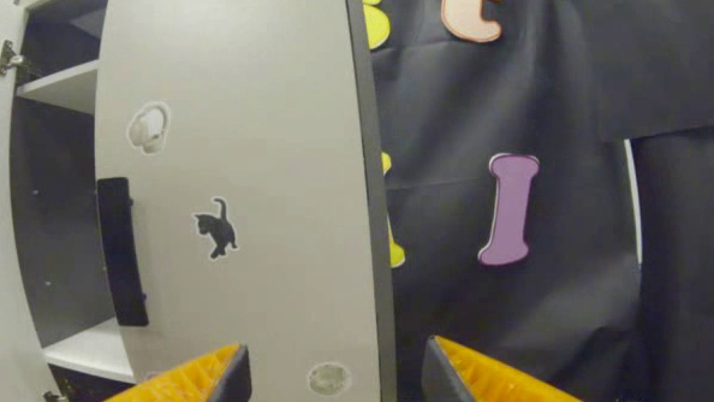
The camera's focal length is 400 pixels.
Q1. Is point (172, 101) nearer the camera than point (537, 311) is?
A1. yes

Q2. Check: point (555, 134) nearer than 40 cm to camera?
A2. no

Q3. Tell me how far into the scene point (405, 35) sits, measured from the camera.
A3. 87.6 cm

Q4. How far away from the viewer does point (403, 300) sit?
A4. 92.4 cm

